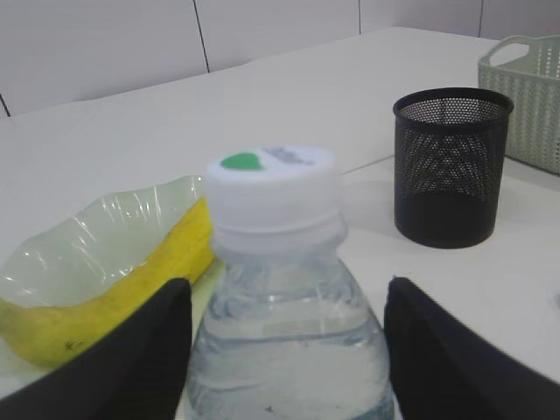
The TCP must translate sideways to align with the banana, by 13.2 centimeters left.
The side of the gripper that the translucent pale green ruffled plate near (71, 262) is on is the left.
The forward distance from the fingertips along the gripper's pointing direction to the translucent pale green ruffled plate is 18.9 centimeters.
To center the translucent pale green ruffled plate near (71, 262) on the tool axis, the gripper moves 16.3 centimeters left and 9.0 centimeters down.
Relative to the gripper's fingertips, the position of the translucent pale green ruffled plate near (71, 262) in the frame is higher.
